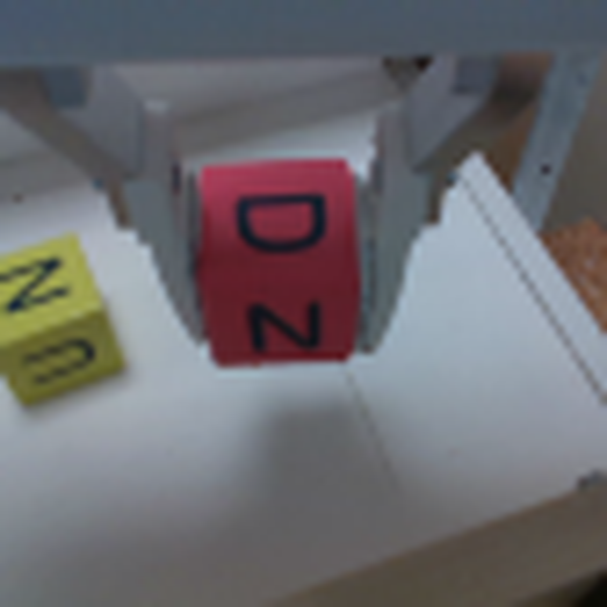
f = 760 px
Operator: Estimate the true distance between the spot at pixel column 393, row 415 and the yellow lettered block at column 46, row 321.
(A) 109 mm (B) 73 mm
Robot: (A) 109 mm
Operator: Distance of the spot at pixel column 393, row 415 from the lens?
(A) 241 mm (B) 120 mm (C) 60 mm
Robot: (A) 241 mm
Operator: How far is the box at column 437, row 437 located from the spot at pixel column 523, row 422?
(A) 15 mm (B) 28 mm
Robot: (B) 28 mm
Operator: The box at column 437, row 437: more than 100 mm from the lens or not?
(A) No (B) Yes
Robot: (B) Yes
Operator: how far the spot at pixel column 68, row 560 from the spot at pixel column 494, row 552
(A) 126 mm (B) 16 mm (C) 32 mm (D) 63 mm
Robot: (A) 126 mm
